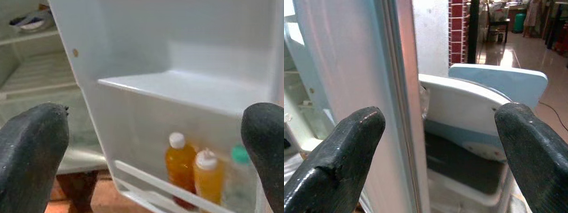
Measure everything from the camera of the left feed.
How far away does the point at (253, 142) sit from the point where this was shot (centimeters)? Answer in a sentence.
The distance from the camera to the point at (253, 142) is 9.4 centimeters.

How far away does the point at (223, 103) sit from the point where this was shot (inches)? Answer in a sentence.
Along the camera's viewing axis, the point at (223, 103) is 15.3 inches out.

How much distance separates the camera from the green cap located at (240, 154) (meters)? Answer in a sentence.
From where the picture was taken, the green cap located at (240, 154) is about 0.457 meters away.

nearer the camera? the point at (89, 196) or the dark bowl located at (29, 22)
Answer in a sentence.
Of the point at (89, 196) and the dark bowl located at (29, 22), the shallower in depth is the dark bowl located at (29, 22).

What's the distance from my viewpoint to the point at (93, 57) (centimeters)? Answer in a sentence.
From the viewpoint of this photo, the point at (93, 57) is 52.4 centimeters away.

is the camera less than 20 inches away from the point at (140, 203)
no

